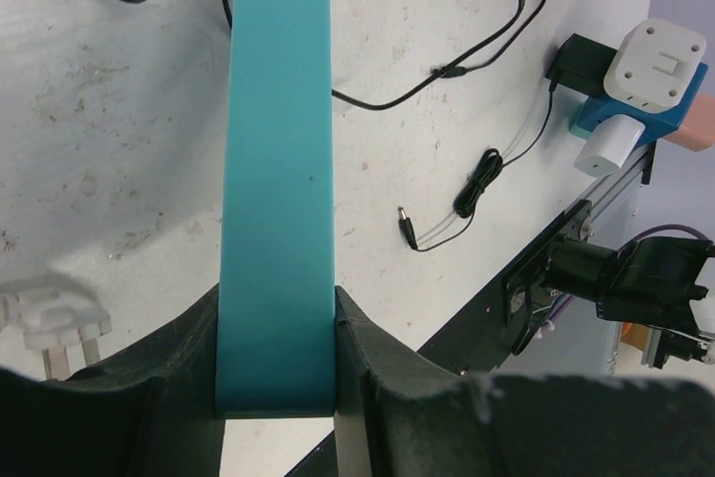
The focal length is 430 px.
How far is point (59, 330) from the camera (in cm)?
17.1
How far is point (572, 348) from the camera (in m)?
0.68
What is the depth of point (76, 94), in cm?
17.4
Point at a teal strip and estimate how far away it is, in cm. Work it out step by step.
Position in the image: (276, 260)
Opposite edges: (223, 208), (333, 208)
Size in the image = 333 - 223 = 110 px
Physical size ≈ 3.0 cm
Distance = focal length · physical size / size in the image = 430 · 3.0 / 110 = 11.7 cm
